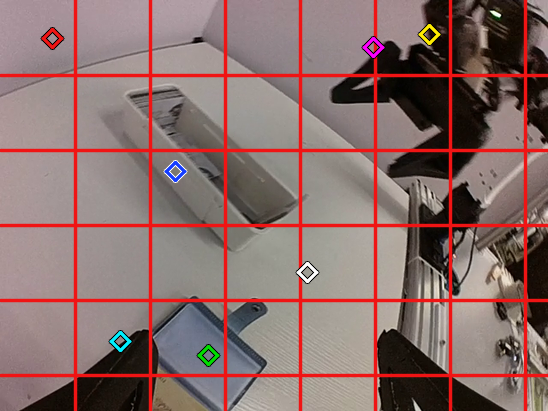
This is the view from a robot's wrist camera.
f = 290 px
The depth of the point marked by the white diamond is 38.6 cm.
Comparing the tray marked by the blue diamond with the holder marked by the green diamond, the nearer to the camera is the holder.
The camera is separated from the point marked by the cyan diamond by 22.5 cm.
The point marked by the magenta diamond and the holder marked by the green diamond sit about 70.7 cm from each other.
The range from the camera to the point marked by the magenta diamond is 61.0 cm.
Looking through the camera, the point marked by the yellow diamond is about 17.7 cm away.
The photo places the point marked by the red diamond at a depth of 35.0 cm.
